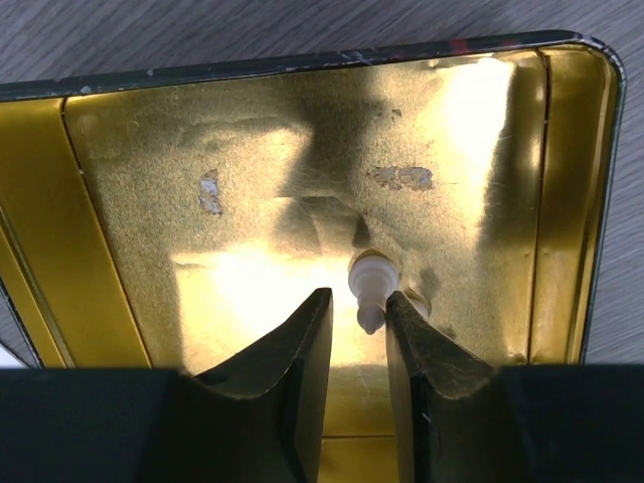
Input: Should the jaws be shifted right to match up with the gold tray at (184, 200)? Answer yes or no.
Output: No
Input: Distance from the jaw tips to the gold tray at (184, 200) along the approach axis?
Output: Roughly 0.037 meters
